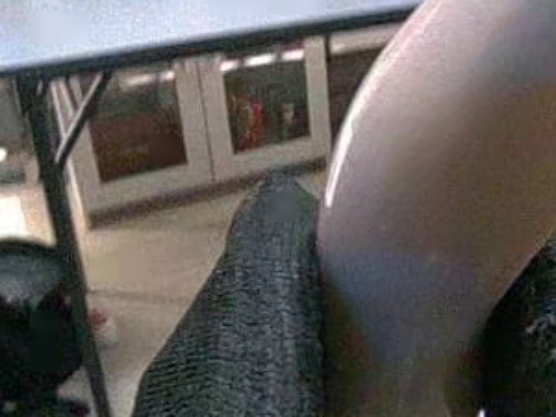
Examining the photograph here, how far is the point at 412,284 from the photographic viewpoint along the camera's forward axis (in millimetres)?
71

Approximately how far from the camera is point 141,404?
0.208 ft

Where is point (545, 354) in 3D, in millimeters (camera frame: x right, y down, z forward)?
(24, 13, 65)

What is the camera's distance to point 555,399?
0.201 feet

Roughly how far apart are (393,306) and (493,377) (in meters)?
0.013

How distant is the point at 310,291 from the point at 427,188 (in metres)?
0.014

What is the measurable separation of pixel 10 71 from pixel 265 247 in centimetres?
86.6

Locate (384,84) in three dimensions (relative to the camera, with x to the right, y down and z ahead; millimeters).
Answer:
(10, -11, 68)

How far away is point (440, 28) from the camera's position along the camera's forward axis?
0.063 meters

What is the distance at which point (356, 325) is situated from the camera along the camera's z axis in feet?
0.244

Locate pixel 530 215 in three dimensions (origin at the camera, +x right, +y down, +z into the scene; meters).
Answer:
(0.023, 0.001, 0.066)

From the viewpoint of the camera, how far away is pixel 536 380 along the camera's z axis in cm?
6.5

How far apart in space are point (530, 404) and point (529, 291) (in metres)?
0.011

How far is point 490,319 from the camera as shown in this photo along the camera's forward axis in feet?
0.251

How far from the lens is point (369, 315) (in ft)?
0.241

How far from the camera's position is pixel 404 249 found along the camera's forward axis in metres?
0.069
